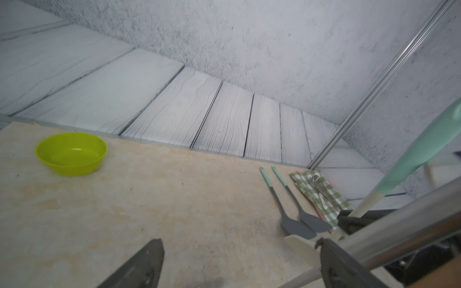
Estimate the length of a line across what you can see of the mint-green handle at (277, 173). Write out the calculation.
Physical size ≈ 10.0 cm
Opposite edges: (272, 166), (286, 186)
Size in pixels = √((286 − 272)² + (186 − 166)²) = 24 px
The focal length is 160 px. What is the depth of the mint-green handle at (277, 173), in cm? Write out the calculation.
Distance from the camera = focal length × physical size ÷ size in pixels = 160 × 10.0 ÷ 24 = 66.7 cm
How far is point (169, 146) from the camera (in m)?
0.547
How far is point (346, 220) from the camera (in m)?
0.208
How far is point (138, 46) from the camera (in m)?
0.404
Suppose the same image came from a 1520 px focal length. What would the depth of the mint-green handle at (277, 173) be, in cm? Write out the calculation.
Distance from the camera = focal length × physical size ÷ size in pixels = 1520 × 10.0 ÷ 24 = 633.3 cm
